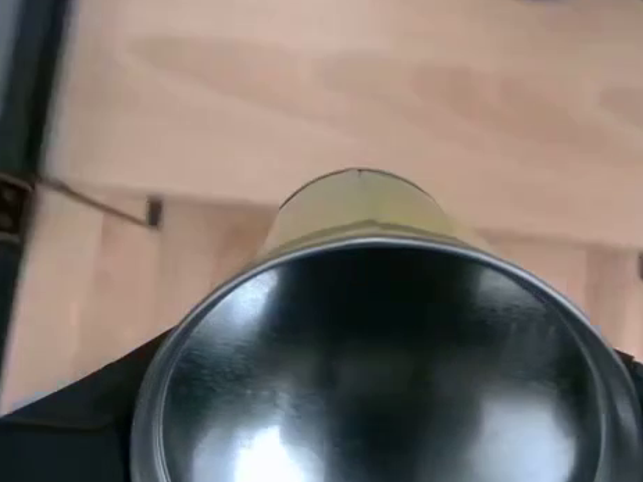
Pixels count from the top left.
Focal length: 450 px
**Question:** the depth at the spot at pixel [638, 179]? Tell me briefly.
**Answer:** Approximately 8.5 inches.

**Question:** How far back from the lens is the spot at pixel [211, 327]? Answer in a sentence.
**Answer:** It's roughly 2.7 inches from the lens.

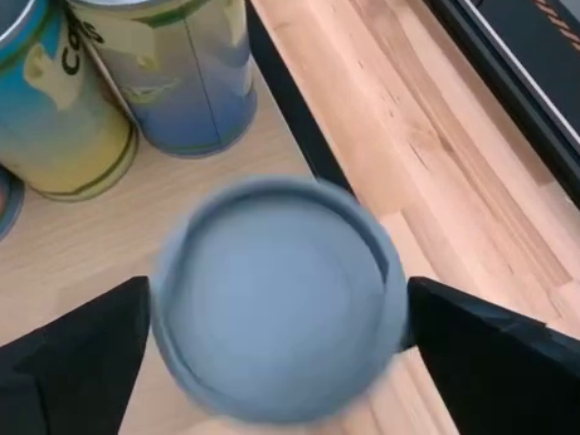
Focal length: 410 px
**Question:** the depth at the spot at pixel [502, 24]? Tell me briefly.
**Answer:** Approximately 16.9 inches.

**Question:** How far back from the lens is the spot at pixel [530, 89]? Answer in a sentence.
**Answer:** It's roughly 15.3 inches from the lens.

